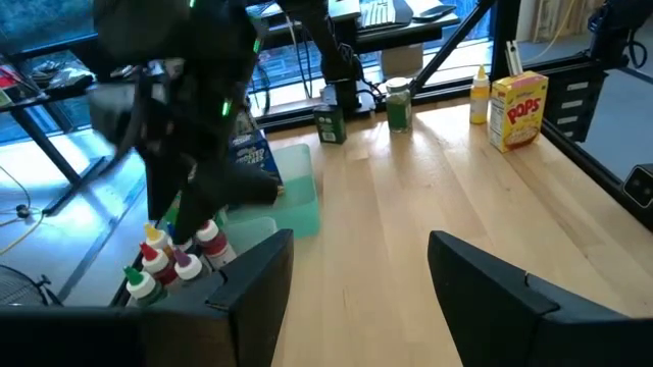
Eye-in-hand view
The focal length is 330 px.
Question: To set a cup down right next to the white lid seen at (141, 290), which side of the image should it go on, right or left?
Answer: left

Question: Which thirds line could the white lid reach without crossing the centre of the frame: right or left?
Answer: left

